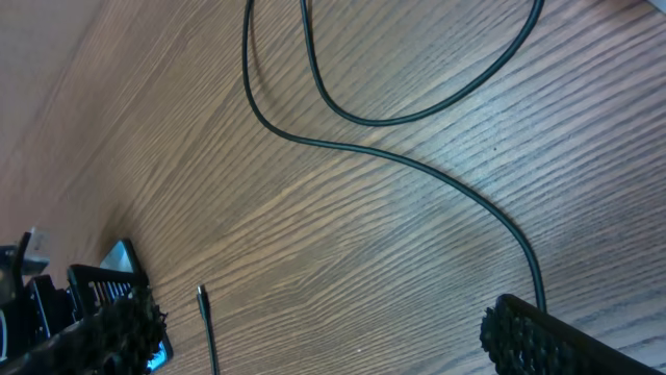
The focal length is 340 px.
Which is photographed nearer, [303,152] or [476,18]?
[476,18]

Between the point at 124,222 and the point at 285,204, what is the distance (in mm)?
259

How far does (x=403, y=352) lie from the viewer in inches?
9.39

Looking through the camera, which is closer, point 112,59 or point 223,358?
point 223,358

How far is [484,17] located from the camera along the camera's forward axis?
210 millimetres

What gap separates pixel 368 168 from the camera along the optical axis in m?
0.251

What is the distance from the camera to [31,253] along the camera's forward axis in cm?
34.4

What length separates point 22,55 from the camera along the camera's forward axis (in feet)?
1.529

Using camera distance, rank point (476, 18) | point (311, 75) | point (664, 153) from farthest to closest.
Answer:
point (311, 75) → point (476, 18) → point (664, 153)

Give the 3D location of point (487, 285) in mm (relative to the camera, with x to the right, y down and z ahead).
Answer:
(99, 63, 211)

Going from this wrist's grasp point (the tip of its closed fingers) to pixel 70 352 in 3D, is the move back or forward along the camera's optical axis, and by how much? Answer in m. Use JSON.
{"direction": "back", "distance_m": 0.033}

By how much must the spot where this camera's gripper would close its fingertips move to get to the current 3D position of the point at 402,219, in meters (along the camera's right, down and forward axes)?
(0.051, -0.011, 0.144)

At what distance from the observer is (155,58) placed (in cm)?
38.7

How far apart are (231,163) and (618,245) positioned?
293 mm

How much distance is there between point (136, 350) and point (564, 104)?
22.7 cm

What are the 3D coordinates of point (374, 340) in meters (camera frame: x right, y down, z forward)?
(0.033, 0.115, 0.250)

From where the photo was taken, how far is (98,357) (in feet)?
0.228

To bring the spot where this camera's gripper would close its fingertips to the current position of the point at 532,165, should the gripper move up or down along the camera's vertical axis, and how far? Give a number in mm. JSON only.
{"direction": "up", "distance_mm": 47}

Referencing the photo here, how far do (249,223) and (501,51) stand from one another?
0.788 feet

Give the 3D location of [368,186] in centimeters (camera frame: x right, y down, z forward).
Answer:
(2.9, 0.1, 25.1)

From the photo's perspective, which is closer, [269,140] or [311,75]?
[311,75]

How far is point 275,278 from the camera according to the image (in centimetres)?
29.8

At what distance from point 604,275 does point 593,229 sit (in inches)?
0.98

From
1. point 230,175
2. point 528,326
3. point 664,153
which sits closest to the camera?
point 528,326

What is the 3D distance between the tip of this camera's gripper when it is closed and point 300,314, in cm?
20.5

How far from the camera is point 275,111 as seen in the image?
0.973ft

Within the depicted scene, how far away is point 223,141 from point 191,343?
8.58 inches
